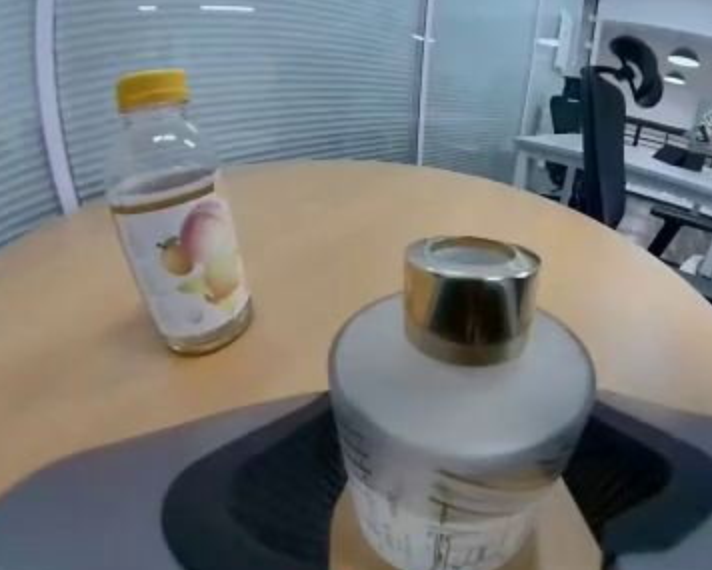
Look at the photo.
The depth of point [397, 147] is 107 centimeters.
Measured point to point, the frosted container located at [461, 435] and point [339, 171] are 63 centimeters apart.
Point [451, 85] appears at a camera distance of 107 centimeters.
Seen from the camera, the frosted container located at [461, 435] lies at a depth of 5 centimeters.
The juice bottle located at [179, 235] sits 17 centimeters from the camera.
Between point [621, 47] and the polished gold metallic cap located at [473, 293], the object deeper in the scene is point [621, 47].
